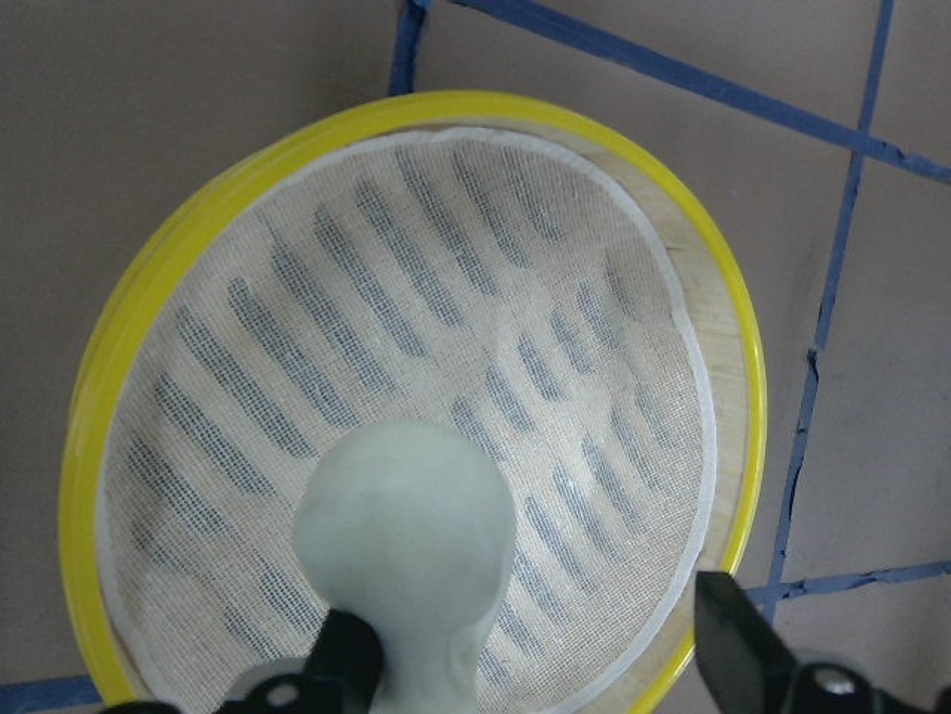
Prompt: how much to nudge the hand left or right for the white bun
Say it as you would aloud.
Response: left twenty-nine millimetres

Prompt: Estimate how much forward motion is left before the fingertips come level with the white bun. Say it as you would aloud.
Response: eight millimetres

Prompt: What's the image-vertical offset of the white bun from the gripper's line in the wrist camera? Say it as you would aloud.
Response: up eight millimetres

